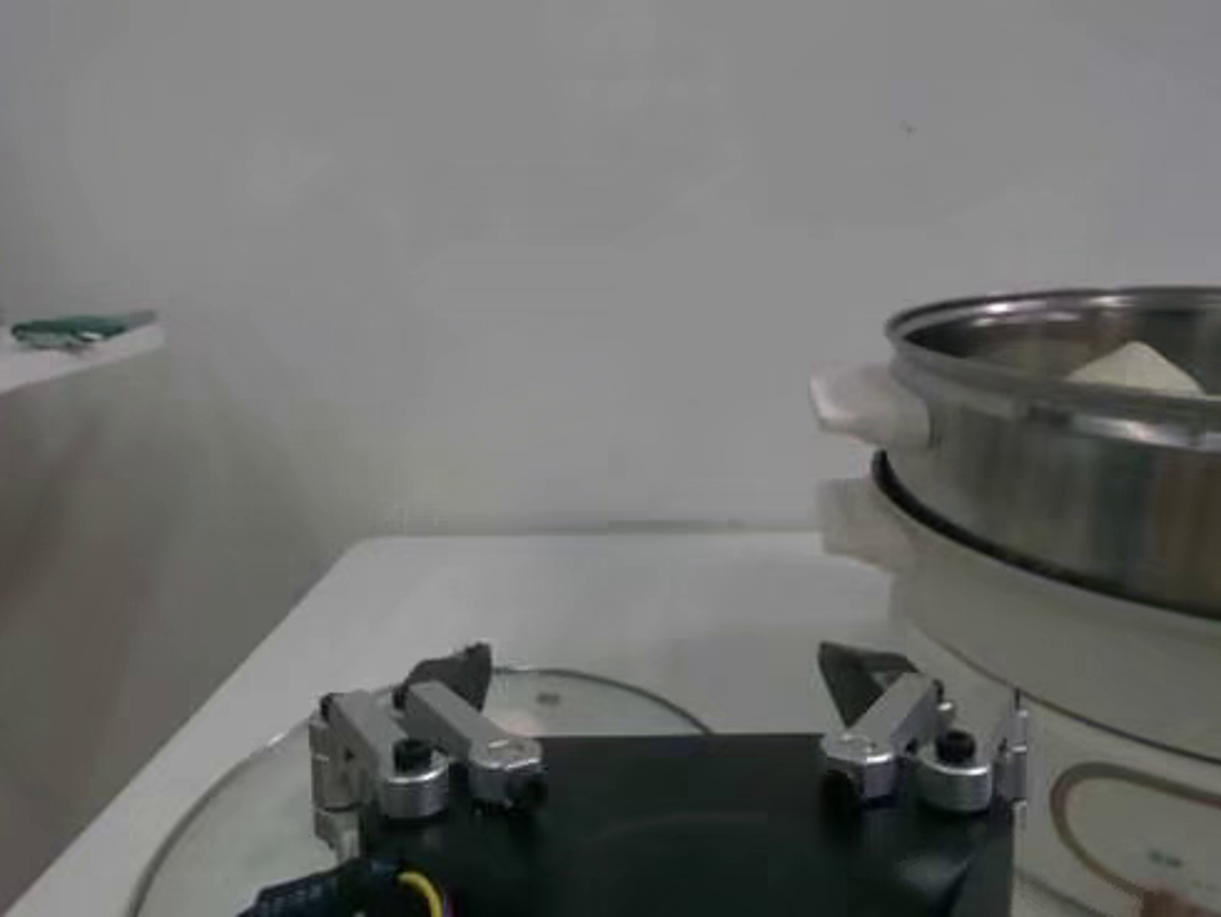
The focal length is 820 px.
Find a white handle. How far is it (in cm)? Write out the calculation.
Location: (865, 404)
Edges: (815, 413), (922, 404)
Span in pixels = √((922 - 815)² + (413 - 404)²) = 107 px
True span ≈ 4.4 cm
Depth = focal length × true span / span in pixels = 820 × 4.4 / 107 = 33.7 cm
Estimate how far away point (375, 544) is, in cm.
73.1
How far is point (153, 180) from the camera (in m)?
0.67
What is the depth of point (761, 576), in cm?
63.2
